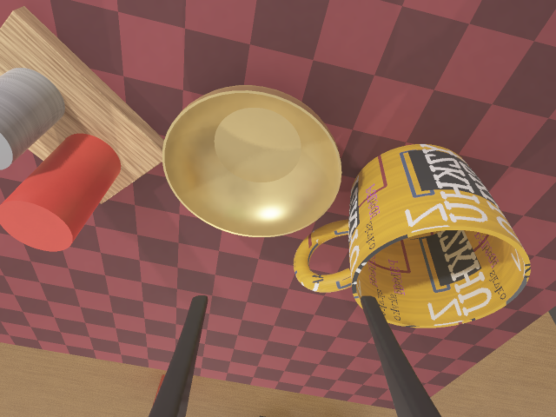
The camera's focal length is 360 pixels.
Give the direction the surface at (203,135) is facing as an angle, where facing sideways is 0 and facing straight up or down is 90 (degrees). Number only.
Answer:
56
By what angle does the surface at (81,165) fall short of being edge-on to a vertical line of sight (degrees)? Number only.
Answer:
0
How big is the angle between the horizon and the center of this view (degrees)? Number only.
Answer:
48
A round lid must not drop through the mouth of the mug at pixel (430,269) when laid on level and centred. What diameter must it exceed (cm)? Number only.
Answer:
7.9
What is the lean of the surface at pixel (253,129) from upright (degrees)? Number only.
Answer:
90
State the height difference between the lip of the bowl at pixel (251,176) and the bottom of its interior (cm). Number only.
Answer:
2.7
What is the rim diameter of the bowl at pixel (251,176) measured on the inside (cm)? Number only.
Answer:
9.3
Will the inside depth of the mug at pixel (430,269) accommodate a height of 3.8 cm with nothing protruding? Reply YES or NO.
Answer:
YES.
